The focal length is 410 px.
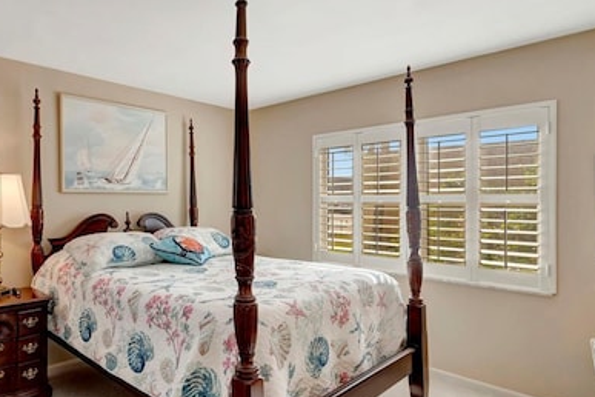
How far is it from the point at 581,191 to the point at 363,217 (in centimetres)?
155

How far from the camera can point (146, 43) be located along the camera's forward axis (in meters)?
2.68

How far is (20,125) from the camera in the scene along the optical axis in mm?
2816

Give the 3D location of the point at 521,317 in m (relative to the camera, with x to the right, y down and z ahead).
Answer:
(1.50, 0.83, 3.17)

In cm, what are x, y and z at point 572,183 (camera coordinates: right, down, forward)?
(171, -9, 301)

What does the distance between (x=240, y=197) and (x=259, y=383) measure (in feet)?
2.29

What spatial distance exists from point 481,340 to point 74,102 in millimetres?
3681

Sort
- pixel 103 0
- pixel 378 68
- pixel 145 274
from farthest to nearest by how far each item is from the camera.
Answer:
pixel 378 68
pixel 145 274
pixel 103 0

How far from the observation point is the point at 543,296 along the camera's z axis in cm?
309

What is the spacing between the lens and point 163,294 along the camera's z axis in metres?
1.99

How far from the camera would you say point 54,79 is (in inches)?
119

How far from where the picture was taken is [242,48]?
59.6 inches

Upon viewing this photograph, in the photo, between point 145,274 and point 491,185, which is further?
point 491,185

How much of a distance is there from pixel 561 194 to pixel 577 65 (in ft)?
2.72

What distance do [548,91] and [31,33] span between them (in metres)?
3.43

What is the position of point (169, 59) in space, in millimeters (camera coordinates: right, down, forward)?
(-986, -1056, 2987)

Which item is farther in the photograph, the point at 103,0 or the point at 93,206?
the point at 93,206

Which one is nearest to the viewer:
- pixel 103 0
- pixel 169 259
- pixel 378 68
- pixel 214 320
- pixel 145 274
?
pixel 214 320

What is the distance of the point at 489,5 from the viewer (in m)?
2.51

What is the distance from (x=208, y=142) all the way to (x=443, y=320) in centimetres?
277

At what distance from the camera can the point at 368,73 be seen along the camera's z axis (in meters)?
3.61

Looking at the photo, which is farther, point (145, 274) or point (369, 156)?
point (369, 156)

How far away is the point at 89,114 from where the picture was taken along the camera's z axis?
323 centimetres
